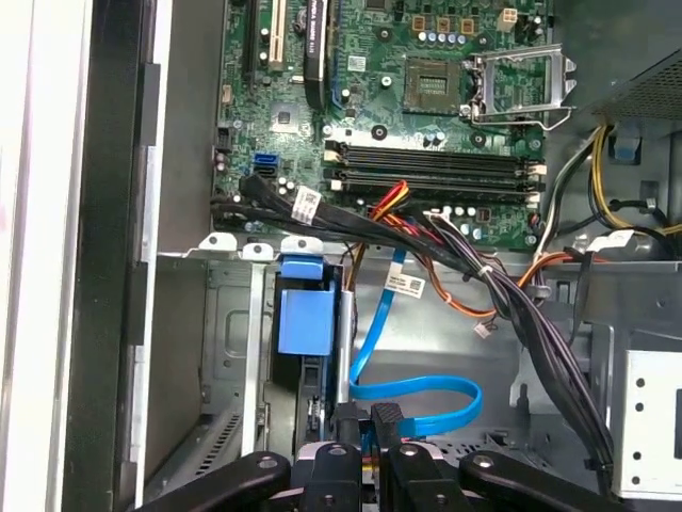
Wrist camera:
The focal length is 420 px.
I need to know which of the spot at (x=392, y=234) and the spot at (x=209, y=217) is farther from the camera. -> The spot at (x=209, y=217) lies farther out.
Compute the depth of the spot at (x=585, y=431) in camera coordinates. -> 0.200 m or so.
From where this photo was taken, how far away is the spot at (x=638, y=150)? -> Around 0.329 m.
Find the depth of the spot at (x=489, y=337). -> Maybe 0.331 m.
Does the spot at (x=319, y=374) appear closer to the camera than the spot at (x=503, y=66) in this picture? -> Yes
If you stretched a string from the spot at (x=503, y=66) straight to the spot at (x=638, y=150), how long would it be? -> The distance is about 0.127 m.
